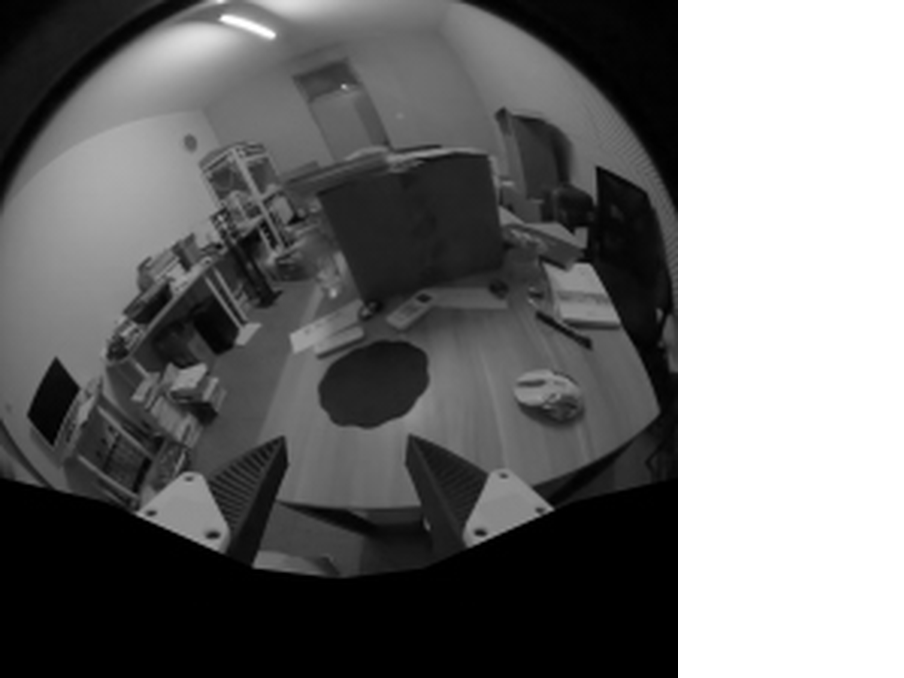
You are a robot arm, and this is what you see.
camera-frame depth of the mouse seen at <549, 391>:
29 cm
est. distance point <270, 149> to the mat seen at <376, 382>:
406 cm
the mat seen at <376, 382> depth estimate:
48 cm
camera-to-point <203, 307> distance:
210 cm
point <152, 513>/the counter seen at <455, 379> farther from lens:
the counter seen at <455, 379>
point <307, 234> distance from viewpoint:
68 cm
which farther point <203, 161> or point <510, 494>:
point <203, 161>
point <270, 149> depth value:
311 cm
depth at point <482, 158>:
43 cm
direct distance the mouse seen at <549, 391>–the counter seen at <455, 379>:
17 cm
